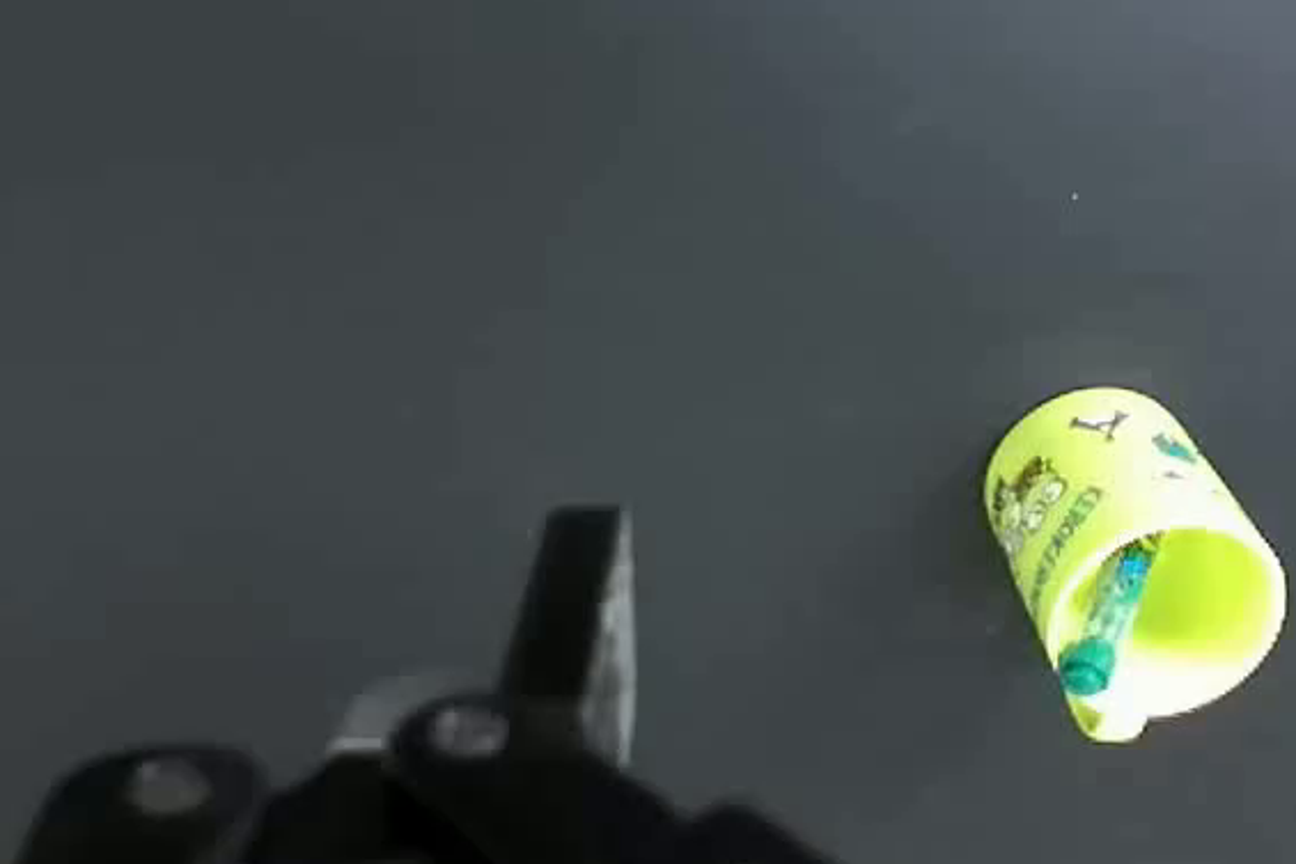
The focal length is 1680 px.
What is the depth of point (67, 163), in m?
0.553
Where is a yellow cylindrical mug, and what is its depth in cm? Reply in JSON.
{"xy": [1097, 487], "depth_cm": 59.6}
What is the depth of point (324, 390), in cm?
60.5
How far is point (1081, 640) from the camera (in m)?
0.586
